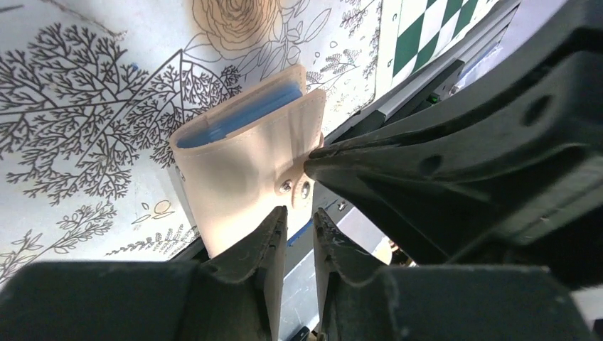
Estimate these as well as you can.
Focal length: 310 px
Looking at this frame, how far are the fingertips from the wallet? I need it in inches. 1.8 inches.
